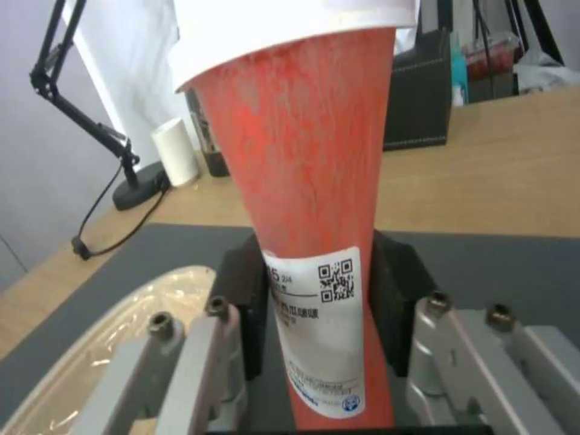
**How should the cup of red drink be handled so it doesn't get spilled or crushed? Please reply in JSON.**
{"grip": "gentle but firm, on both sides", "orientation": "keep upright", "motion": "slow and smooth", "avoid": "squeezing hard or tilting"}

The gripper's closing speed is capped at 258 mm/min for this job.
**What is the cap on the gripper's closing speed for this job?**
The gripper's closing speed is capped at 258 mm/min.

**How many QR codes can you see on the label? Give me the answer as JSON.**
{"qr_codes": 1}

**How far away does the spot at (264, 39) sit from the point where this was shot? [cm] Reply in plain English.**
The spot at (264, 39) appears at a camera distance of 6.5 centimeters.

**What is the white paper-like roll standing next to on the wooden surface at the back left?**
It is standing next to the round base of the black desk lamp.

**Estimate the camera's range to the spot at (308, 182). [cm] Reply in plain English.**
The camera's distance to the spot at (308, 182) comes out to 8.4 centimeters.

